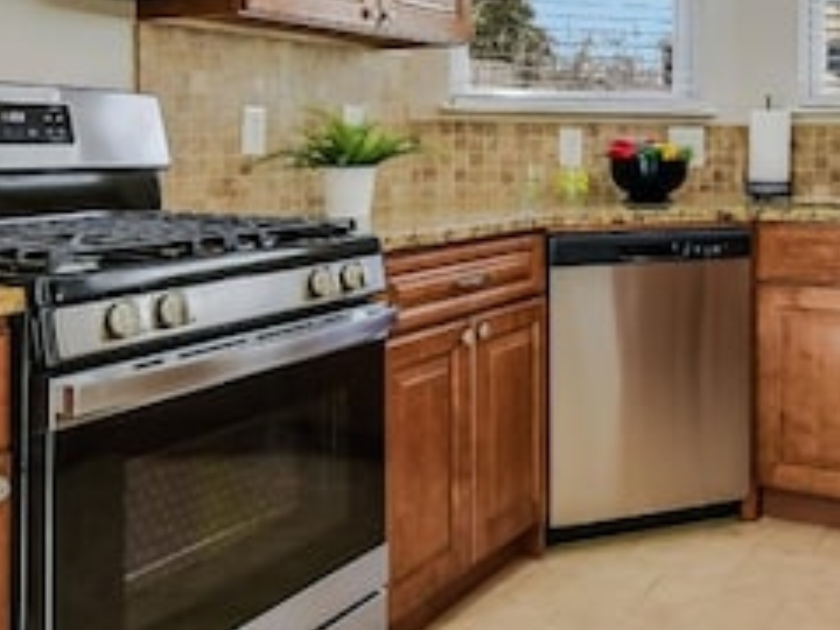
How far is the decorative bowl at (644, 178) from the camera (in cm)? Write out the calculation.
Endpoints: (609, 175), (689, 175)
Real size ≈ 23.9 cm
Size in the image = 689 - 609 = 80 px
Focal length ≈ 1140 px
Distance from the camera = focal length · real size / size in the image = 1140 · 23.9 / 80 = 340.6 cm
